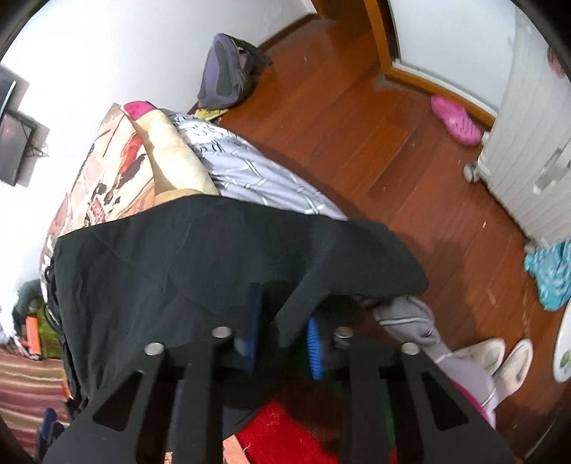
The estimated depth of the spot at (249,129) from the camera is 0.961 meters.
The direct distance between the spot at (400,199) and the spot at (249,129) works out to 0.749 meters.
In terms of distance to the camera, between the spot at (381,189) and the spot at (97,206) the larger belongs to the spot at (381,189).
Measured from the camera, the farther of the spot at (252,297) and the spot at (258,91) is the spot at (258,91).
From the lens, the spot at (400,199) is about 0.595 meters away.
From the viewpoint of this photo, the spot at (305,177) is 0.766 meters away.
